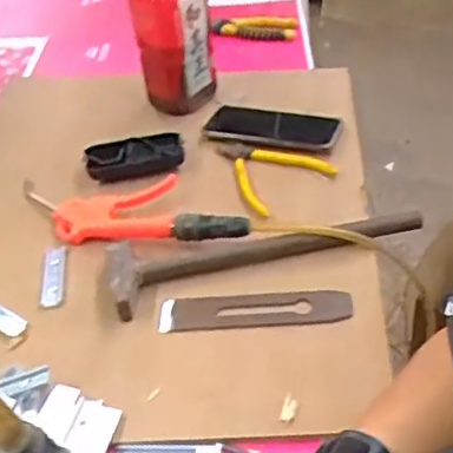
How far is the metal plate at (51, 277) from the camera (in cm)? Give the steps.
Opposite edges: (55, 247), (51, 308)
True size across the view ≈ 6.0 cm
Apparent size = √((55 - 51)² + (308 - 247)²) = 61 px
Focal length ≈ 680 px
Distance from the camera = focal length · true size / apparent size = 680 · 6.0 / 61 = 66.9 cm
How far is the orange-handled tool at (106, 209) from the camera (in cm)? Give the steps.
Opposite edges: (53, 226), (249, 219)
True size across the view ≈ 20.7 cm
Apparent size = √((249 - 53)² + (226 - 219)²) = 196 px
Distance from the camera = focal length · true size / apparent size = 680 · 20.7 / 196 = 71.8 cm
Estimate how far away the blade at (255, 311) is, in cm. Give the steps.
Opposite edges: (159, 316), (353, 304)
True size across the view ≈ 18.1 cm
Apparent size = √((353 - 159)² + (316 - 304)²) = 194 px
Distance from the camera = focal length · true size / apparent size = 680 · 18.1 / 194 = 63.4 cm
